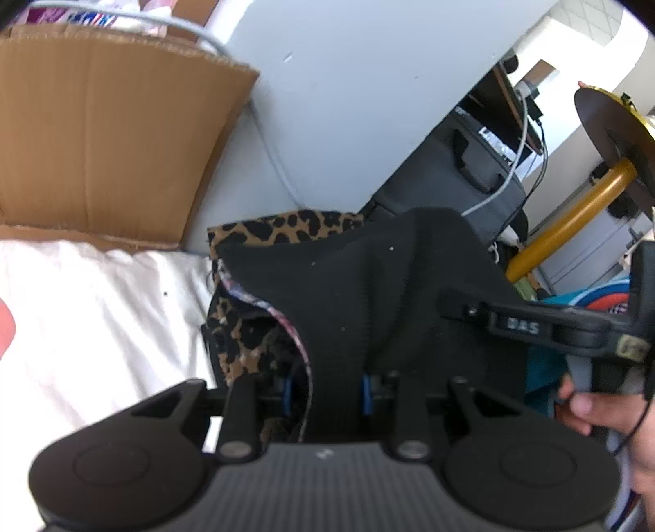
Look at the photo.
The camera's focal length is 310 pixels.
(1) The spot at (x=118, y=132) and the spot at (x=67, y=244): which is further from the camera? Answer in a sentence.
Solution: The spot at (x=67, y=244) is deeper.
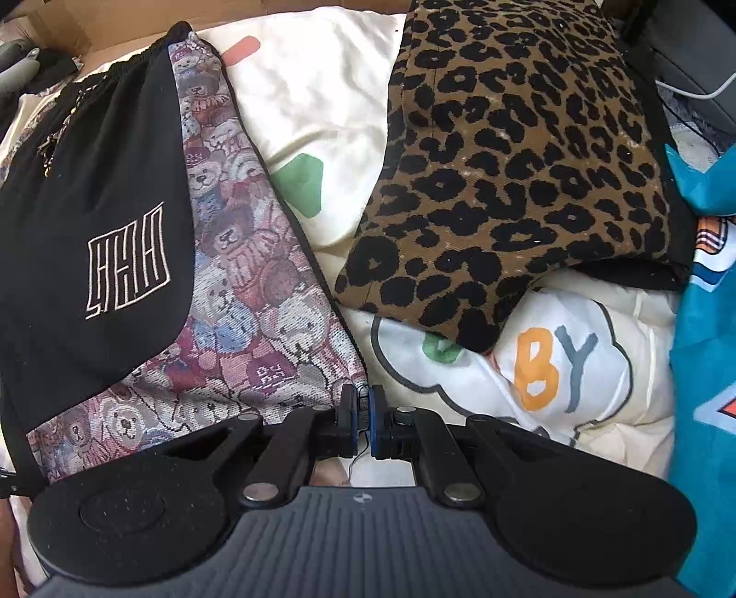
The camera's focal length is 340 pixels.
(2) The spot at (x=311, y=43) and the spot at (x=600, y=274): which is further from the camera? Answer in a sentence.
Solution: The spot at (x=311, y=43) is deeper.
